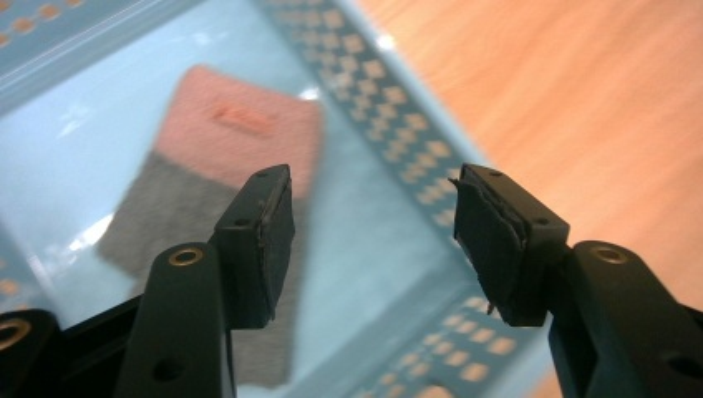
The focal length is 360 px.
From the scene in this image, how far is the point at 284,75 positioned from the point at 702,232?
28.7 centimetres

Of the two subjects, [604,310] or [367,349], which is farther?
[367,349]

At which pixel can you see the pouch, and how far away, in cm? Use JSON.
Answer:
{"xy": [232, 150], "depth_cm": 19.1}

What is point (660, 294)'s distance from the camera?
60mm

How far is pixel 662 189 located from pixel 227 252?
11.04 inches

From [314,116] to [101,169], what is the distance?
0.128 meters

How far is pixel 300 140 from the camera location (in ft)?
0.619

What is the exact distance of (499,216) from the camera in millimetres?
86

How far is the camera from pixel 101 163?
20.6 cm

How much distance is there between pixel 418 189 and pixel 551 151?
102 millimetres

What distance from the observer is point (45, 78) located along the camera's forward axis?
0.213m

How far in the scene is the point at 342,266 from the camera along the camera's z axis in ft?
0.683

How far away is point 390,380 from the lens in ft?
0.622

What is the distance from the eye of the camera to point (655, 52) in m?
0.253

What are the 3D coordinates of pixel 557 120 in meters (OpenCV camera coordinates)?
(0.138, -0.052, 0.237)

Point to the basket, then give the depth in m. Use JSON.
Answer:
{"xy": [390, 125], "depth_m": 0.179}

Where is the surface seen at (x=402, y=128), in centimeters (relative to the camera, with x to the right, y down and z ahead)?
(2.5, -3.3, 17.0)

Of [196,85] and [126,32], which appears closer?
[196,85]

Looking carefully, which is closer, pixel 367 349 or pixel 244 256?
pixel 244 256
